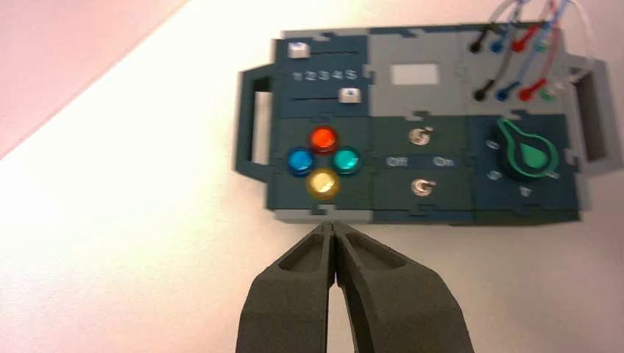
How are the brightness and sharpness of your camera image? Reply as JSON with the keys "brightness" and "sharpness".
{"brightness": "bright, with the left side washed out", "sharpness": "slightly soft"}
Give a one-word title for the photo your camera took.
Controls
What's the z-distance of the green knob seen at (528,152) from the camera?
approx. 30 cm
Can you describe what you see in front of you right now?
I'm looking down at a dark blue-grey and grey panel with a handle at each end, resting on a pale surface. It carries coloured round buttons, sliders, toggle switches, a green knob and some plugged-in wires. My dark gripper fingers point up towards it from the bottom of the view.
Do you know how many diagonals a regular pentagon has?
A regular pentagon has five diagonals.
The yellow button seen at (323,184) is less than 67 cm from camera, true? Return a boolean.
true
